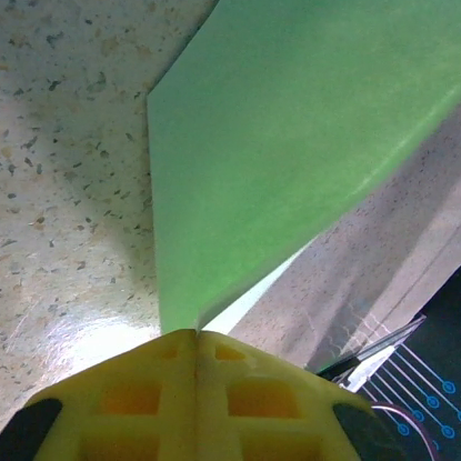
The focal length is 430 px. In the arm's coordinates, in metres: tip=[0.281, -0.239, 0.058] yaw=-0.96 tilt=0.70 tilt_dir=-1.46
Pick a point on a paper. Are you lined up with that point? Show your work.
Paper: pixel (349, 36)
Spot straight below the gripper: (93, 218)
Error right in the picture ≈ 0.087 m
Error up in the picture ≈ 0.032 m
Picture right, in the arm's axes = (cos(yaw), sin(yaw)) = (cos(-0.96), sin(-0.96)) = (0.574, -0.819)
Picture up, in the arm's axes = (-sin(yaw), cos(yaw)) = (0.819, 0.574)
Move = error right × picture right + error up × picture up = 0.087 × (0.574, -0.819) + 0.032 × (0.819, 0.574) = (0.076, -0.053) m
New position = tip + move = (0.281, -0.239) + (0.076, -0.053) = (0.357, -0.292) m
Length of the move = √(0.076² + (-0.053)²) = 0.093 m
Lined up (within 0.02 m)? 0.093 ≥ 0.02, so no
